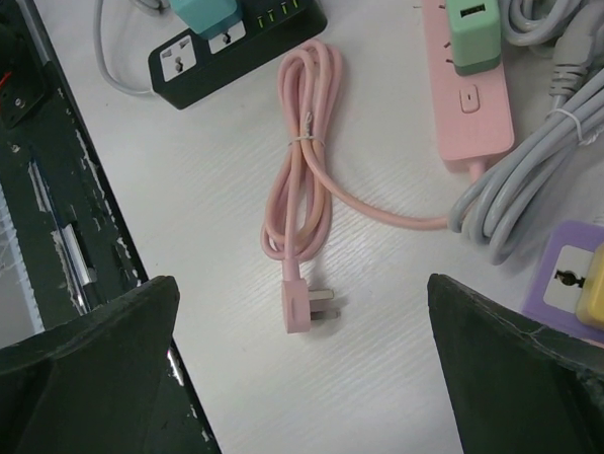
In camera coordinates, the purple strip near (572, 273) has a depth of 23 centimetres.
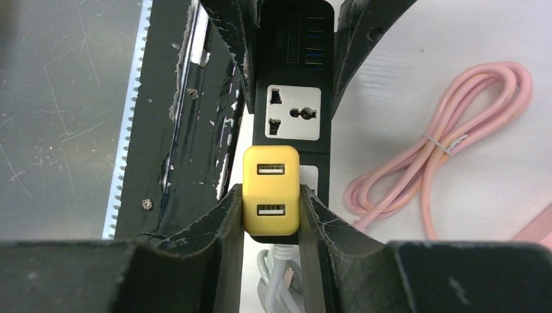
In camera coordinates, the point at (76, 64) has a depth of 32 centimetres.
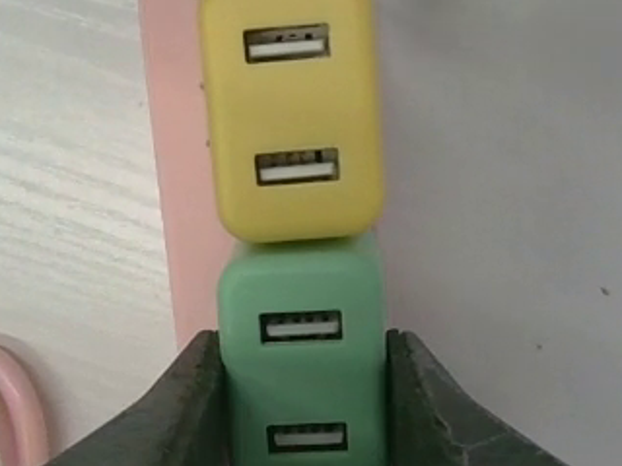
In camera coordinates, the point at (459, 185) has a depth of 20 centimetres.
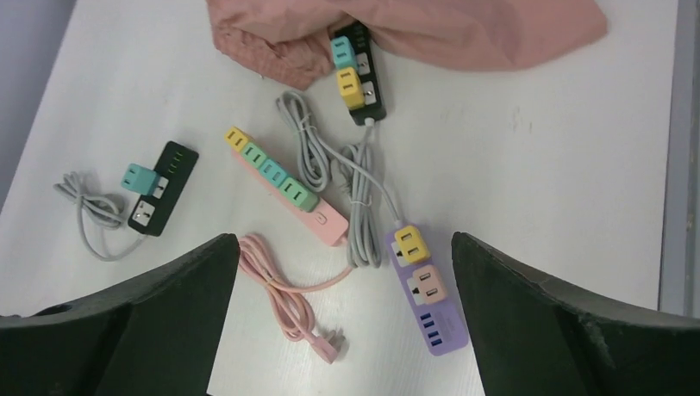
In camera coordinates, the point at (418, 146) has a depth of 52 centimetres.
